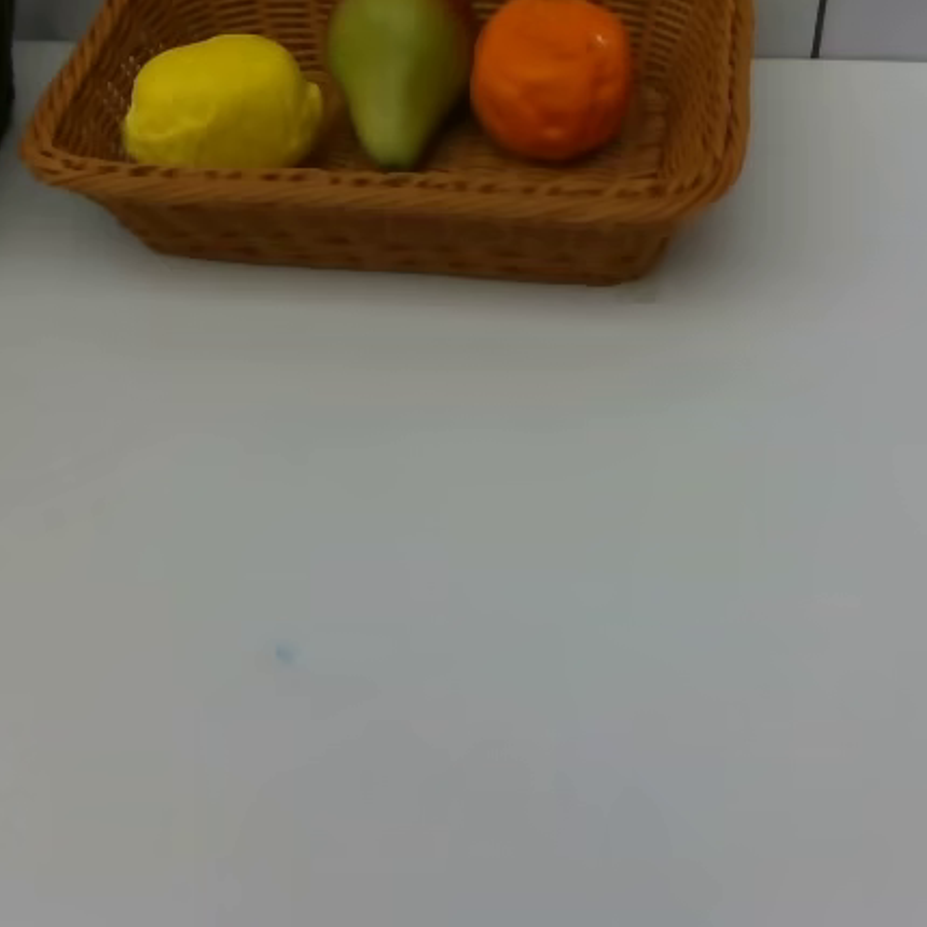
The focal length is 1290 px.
### How far apart are the jaw tips and the orange basket located at (x=406, y=238)? Report lengths in cm.
44.2 centimetres

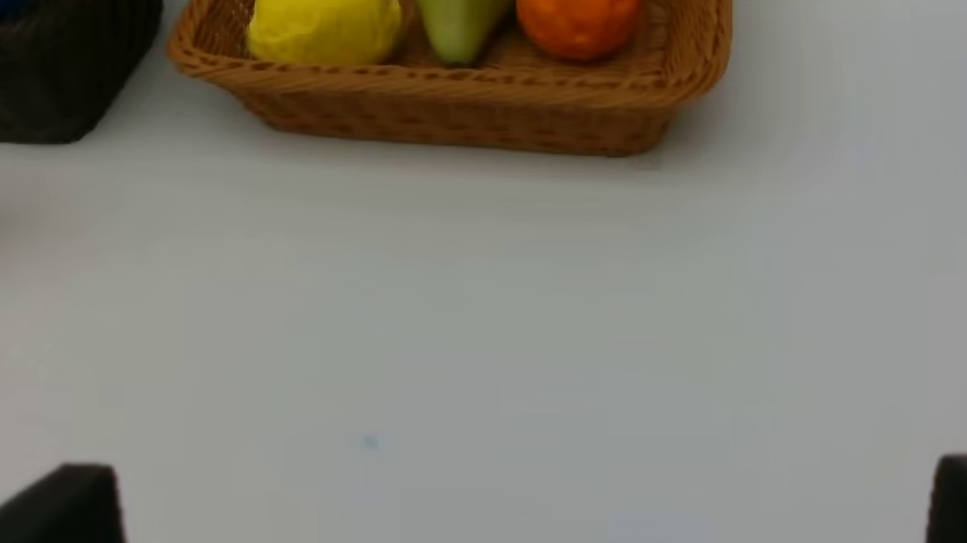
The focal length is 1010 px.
### How far apart are the jaw tips and the orange-tan basket located at (x=449, y=108)? Report lengths in cm.
43.4 centimetres

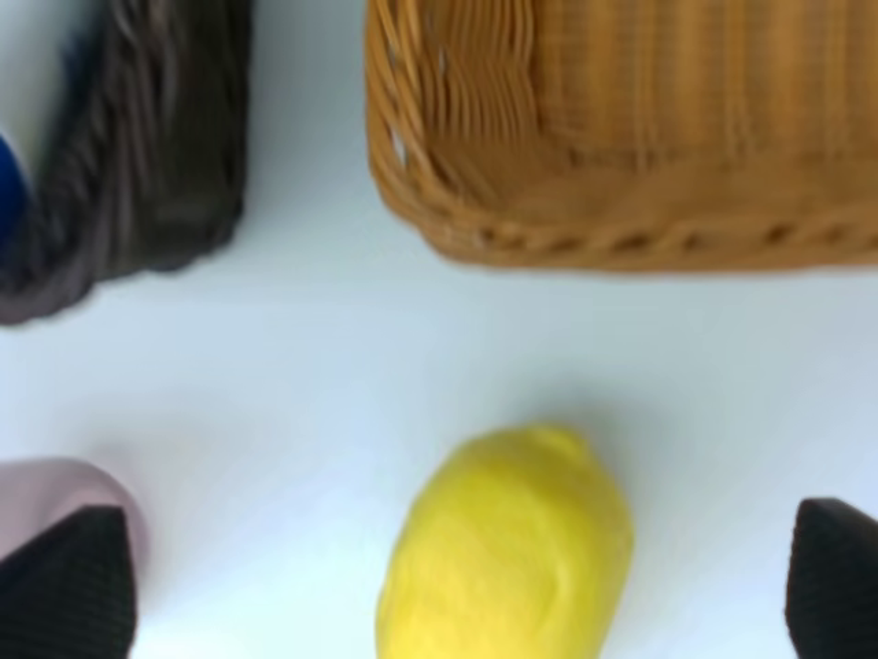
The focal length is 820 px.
### How far apart are the jaw tips and the lemon located at (x=508, y=549)? Report lengths in cm.
7.1 centimetres

